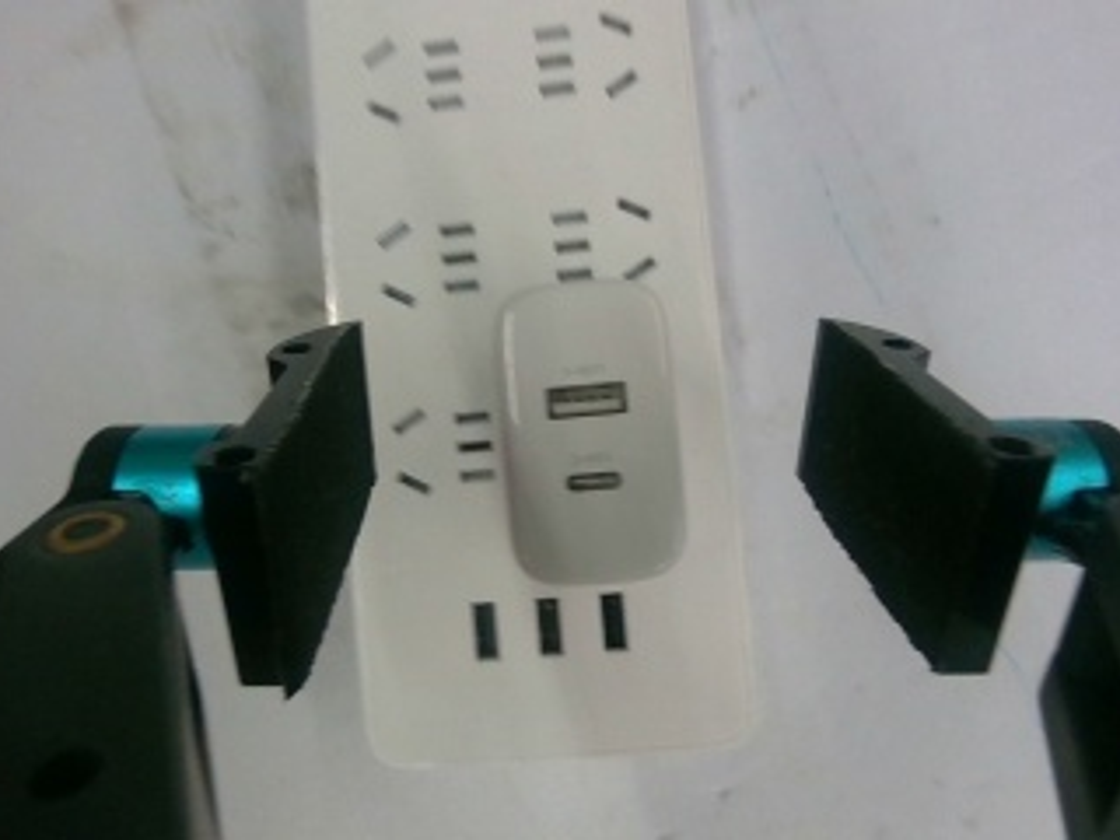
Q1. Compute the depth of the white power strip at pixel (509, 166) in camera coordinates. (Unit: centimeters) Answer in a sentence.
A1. The distance from the camera to the white power strip at pixel (509, 166) is 16.9 cm.

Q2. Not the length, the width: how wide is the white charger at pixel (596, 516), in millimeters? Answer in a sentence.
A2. The width of the white charger at pixel (596, 516) is 37 mm.

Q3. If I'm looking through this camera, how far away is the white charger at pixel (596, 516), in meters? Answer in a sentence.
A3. The camera sees the white charger at pixel (596, 516) at a depth of 0.165 m.

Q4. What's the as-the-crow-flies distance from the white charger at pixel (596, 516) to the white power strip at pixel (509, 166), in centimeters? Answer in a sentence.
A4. Taking depth into account, the white charger at pixel (596, 516) and the white power strip at pixel (509, 166) are 8.0 cm apart.

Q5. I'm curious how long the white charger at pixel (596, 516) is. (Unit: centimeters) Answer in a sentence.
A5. Lengthwise, the white charger at pixel (596, 516) comes in at around 6.5 cm.

